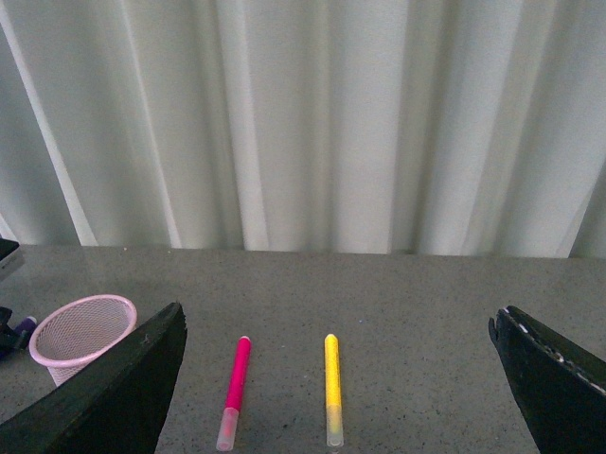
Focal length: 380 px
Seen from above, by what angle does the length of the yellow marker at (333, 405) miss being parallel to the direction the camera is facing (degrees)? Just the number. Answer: 2
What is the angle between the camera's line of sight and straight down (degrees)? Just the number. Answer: 61
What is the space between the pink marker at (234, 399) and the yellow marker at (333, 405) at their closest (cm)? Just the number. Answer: 8.6
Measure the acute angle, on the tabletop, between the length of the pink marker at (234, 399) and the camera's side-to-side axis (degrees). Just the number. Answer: 89
